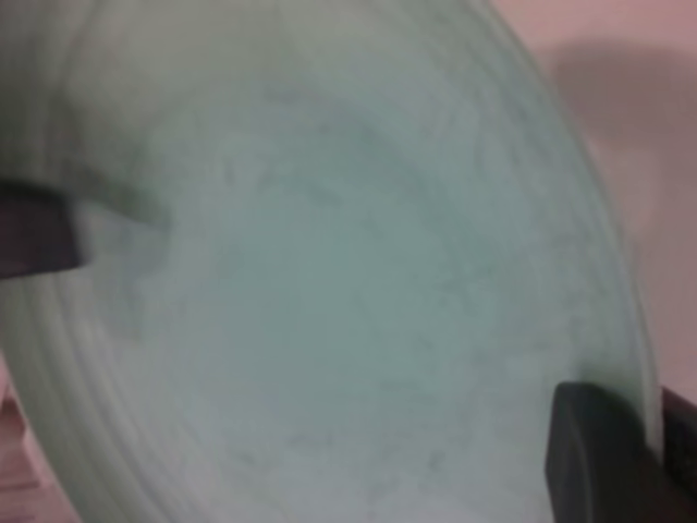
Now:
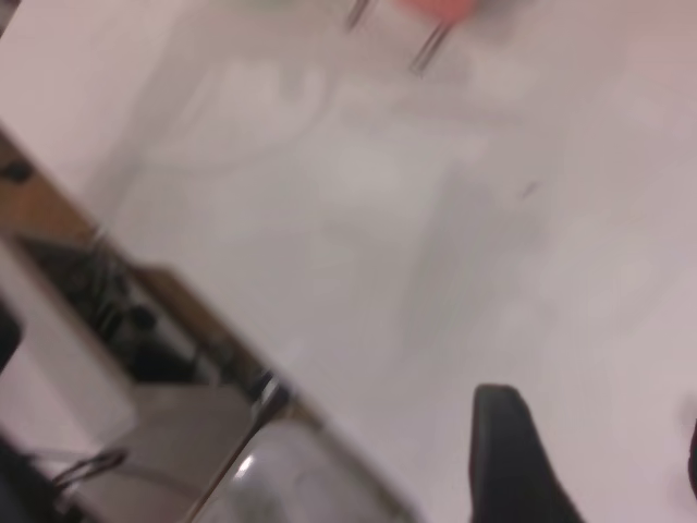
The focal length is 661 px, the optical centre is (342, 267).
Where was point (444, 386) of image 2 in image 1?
out of view
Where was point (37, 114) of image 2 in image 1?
out of view
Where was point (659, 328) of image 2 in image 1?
out of view
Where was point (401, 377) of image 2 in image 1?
out of view
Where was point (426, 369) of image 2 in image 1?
out of view
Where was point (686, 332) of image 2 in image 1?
out of view
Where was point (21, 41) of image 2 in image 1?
out of view
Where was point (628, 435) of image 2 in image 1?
out of view
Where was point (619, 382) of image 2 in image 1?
out of view
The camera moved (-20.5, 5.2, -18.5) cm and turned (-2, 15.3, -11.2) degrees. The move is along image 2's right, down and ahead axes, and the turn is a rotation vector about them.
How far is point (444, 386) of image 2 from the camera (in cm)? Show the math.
In image 1: out of view, so can't triangulate
Depth: about 48.4 cm
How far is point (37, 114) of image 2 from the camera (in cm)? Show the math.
In image 1: out of view, so can't triangulate
Depth: about 79.7 cm
